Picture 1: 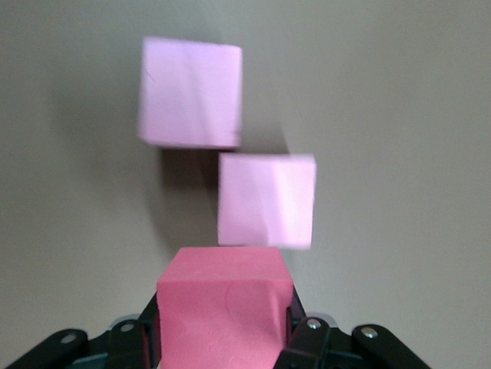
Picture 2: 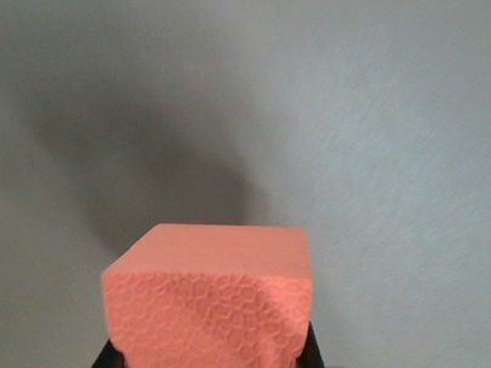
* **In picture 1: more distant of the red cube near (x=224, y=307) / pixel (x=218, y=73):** Pixel (x=218, y=73).
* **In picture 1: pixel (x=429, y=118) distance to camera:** 27.0 cm.
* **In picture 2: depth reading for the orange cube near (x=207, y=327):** 12.8 cm.
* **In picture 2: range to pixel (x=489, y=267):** 24.9 cm.
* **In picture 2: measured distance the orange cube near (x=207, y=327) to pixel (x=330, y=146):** 14.0 cm.
